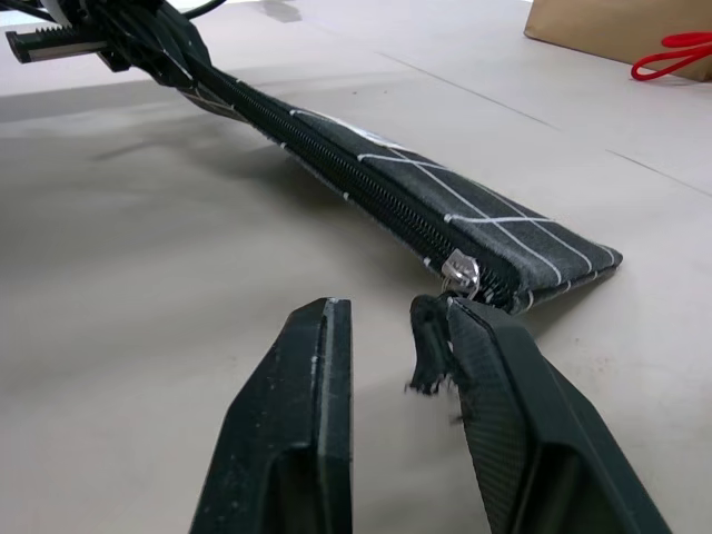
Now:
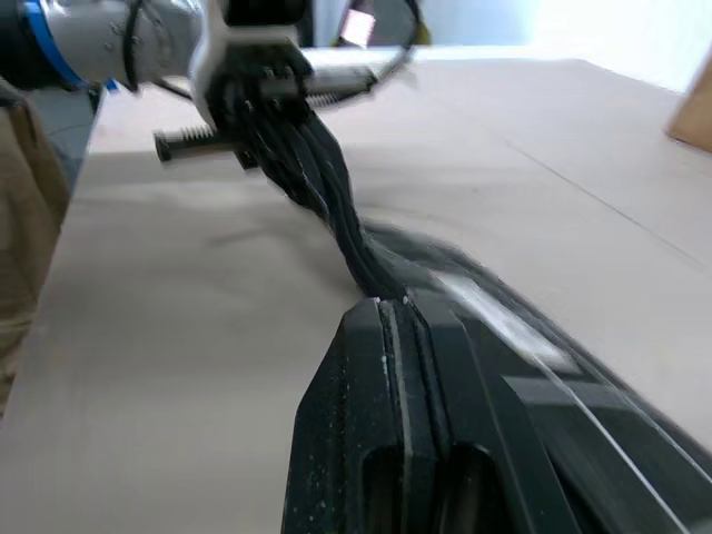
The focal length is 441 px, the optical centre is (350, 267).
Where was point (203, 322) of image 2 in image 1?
[99, 219]
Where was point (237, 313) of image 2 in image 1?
[134, 207]
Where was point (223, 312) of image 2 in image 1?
[119, 209]
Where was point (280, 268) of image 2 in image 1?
[173, 169]
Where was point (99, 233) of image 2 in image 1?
out of view
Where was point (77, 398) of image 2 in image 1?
out of view
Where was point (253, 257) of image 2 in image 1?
[143, 164]
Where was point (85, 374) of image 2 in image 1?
out of view
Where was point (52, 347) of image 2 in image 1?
out of view
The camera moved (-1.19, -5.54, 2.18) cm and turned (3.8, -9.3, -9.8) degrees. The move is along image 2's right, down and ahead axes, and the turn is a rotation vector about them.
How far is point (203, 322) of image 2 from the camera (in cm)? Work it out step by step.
In image 1: (99, 219)
Lens distortion: small
With the camera's turn undone = (99, 219) rotated by (-3.8, 9.3, 9.8) degrees = (196, 218)
Parallax in y = 218 - 322 = -104 px
Pixels from centre = 218 - 267 = -49 px
Depth = (focal length × move down - pixels from centre × move ahead) / parallax = (441 × (-5.54) - (-49) × 2.18) / (-104) = (-2443.14 - (-106.82)) / (-104) = -2336.32 / (-104) = 22.5 cm
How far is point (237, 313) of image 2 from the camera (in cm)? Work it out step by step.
In image 1: (134, 207)
Lens distortion: small
With the camera's turn undone = (134, 207) rotated by (-3.8, 9.3, 9.8) degrees = (228, 212)
Parallax in y = 212 - 313 = -101 px
Pixels from centre = 212 - 267 = -55 px
Depth = (focal length × move down - pixels from centre × move ahead) / parallax = (441 × (-5.54) - (-55) × 2.18) / (-101) = (-2443.14 - (-119.9)) / (-101) = -2323.24 / (-101) = 23.0 cm
